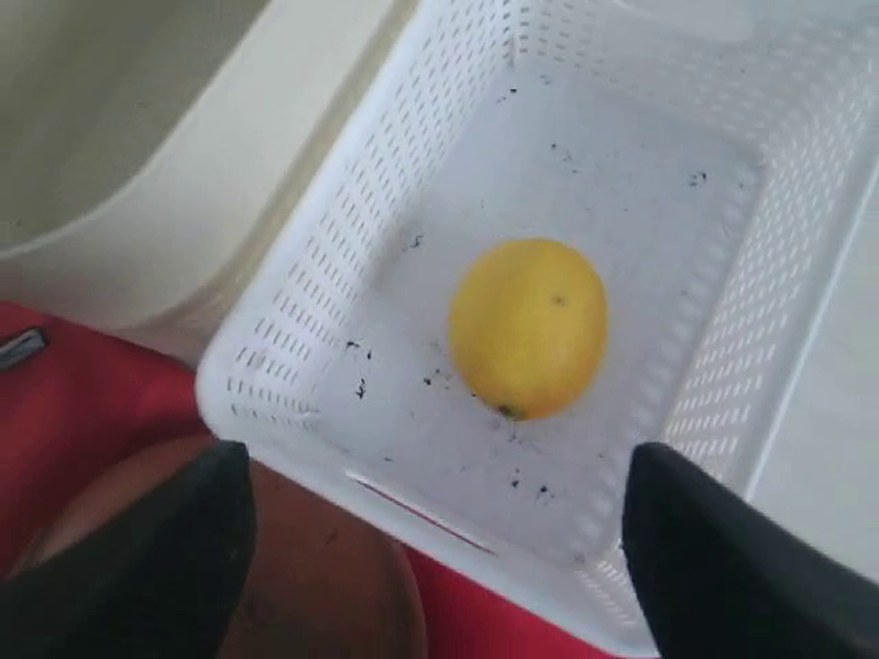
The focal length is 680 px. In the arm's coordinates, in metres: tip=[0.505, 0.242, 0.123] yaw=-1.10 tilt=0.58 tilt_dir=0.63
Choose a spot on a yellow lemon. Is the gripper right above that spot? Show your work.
Yellow lemon: pixel (529, 305)
Spot straight below the gripper: (471, 468)
Gap right in the image ≈ 0.021 m
Gap up in the image ≈ 0.055 m
Image right, in the arm's axes = (cos(yaw), sin(yaw)) = (cos(-1.10), sin(-1.10)) = (0.454, -0.891)
Image up, in the arm's axes = (-sin(yaw), cos(yaw)) = (0.891, 0.454)
Move = gap right × image right + gap up × image up = 0.021 × (0.454, -0.891) + 0.055 × (0.891, 0.454) = (0.059, 0.006) m
New position = tip + move = (0.505, 0.242) + (0.059, 0.006) = (0.564, 0.248) m
Length of the move = √(0.059² + 0.006²) = 0.059 m
Lined up (within 0.02 m)? 0.059 ≥ 0.02, so no
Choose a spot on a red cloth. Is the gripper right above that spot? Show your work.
Red cloth: pixel (92, 398)
Spot straight below the gripper: (471, 468)
Gap right in the image ≈ -0.153 m
Gap up in the image ≈ 0.026 m
Image right, in the arm's axes = (cos(yaw), sin(yaw)) = (cos(-1.10), sin(-1.10)) = (0.454, -0.891)
Image up, in the arm's axes = (-sin(yaw), cos(yaw)) = (0.891, 0.454)
Move = gap right × image right + gap up × image up = -0.153 × (0.454, -0.891) + 0.026 × (0.891, 0.454) = (-0.046, 0.148) m
New position = tip + move = (0.505, 0.242) + (-0.046, 0.148) = (0.459, 0.390) m
Length of the move = √((-0.046)² + 0.148²) = 0.155 m
Lined up (within 0.02 m)? 0.155 ≥ 0.02, so no
